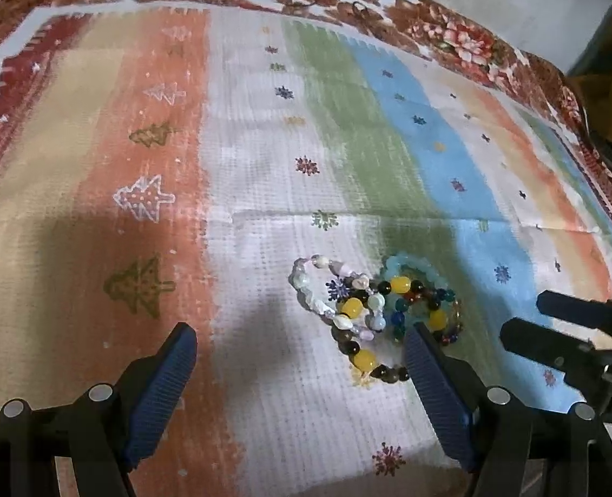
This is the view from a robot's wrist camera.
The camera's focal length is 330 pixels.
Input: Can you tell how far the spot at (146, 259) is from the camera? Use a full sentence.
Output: The photo places the spot at (146, 259) at a depth of 0.189 meters.
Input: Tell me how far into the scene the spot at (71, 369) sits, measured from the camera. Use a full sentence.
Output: Measured from the camera, the spot at (71, 369) is 0.137 meters away.
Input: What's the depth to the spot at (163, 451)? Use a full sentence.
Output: By my estimate, the spot at (163, 451) is 0.132 meters from the camera.
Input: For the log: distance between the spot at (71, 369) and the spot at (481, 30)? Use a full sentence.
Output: The actual distance between the spot at (71, 369) and the spot at (481, 30) is close to 1.193 meters.
